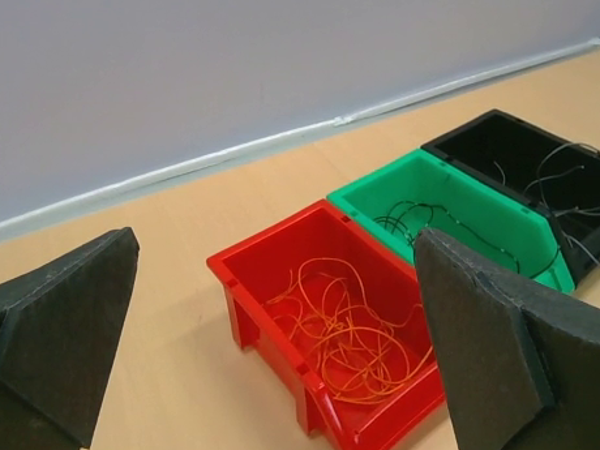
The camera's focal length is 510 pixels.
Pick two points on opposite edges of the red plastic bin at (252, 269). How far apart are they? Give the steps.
Real size ≈ 18.0 cm
Edges: (267, 230), (415, 424)
Size in pixels = sqrt((415 - 267)^2 + (424 - 230)^2) = 244 px
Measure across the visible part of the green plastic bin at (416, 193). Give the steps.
Real size ≈ 19.6 cm
Edges: (364, 177), (571, 291)
Size in pixels = sqrt((571 - 364)^2 + (291 - 177)^2) = 236 px
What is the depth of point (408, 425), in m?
0.331
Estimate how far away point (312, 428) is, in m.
0.358
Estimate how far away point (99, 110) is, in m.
0.560
